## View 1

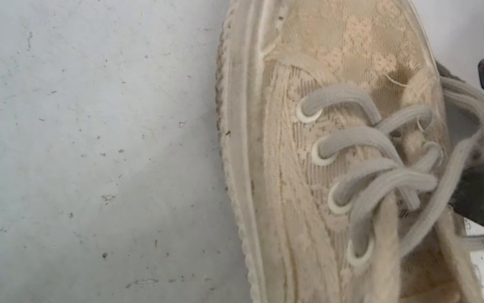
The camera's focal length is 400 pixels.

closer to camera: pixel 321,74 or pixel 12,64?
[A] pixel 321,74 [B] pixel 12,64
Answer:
A
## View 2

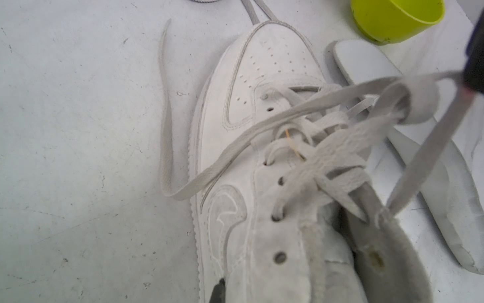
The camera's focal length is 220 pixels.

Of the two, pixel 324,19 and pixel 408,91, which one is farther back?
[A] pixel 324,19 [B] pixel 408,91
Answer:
A
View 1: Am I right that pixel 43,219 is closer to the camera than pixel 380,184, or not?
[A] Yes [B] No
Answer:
B
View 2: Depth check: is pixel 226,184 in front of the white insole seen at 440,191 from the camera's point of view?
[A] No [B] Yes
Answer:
B
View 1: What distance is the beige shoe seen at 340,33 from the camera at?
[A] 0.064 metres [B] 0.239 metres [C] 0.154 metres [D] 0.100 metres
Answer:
C
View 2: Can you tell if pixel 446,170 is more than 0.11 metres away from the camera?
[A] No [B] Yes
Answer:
B
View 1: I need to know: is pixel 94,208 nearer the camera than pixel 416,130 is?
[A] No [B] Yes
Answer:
A
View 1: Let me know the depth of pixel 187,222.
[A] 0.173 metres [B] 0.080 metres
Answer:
A
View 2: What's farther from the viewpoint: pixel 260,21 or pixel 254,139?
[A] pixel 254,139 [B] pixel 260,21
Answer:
B
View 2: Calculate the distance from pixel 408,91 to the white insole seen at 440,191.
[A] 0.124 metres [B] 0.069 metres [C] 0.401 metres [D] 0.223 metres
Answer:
D
